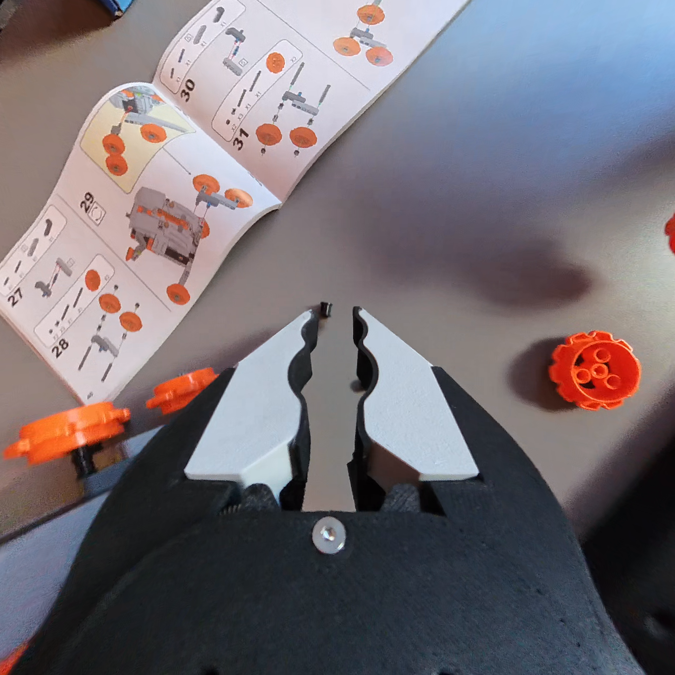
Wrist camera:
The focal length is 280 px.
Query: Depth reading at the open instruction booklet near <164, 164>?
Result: roughly 16.9 centimetres
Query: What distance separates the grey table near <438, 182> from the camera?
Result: roughly 16.6 centimetres
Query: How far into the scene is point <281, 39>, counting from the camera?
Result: roughly 17.6 centimetres
